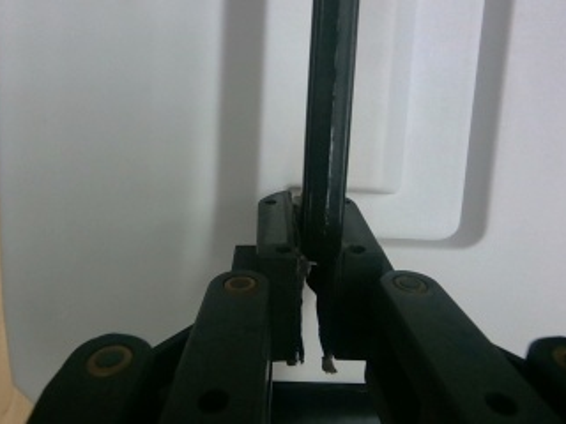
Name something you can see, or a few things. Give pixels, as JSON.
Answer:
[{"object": "dark bar", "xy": [326, 133]}, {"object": "white lid", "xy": [140, 140]}]

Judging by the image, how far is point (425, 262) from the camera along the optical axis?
6.66 inches

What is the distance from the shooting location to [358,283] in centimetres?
8.1

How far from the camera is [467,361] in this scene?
0.185 ft

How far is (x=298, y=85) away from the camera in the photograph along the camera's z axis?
15.6 centimetres
